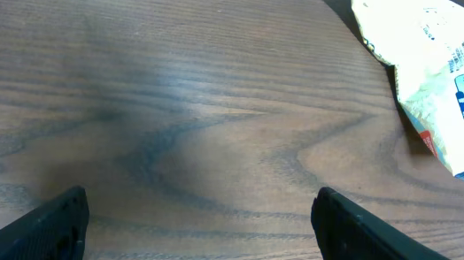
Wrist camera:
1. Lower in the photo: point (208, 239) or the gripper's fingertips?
point (208, 239)
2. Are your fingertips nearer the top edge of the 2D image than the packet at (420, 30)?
no
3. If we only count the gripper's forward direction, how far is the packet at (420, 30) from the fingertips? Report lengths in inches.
about 8.5 in
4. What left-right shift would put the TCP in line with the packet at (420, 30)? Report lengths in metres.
0.221 m right
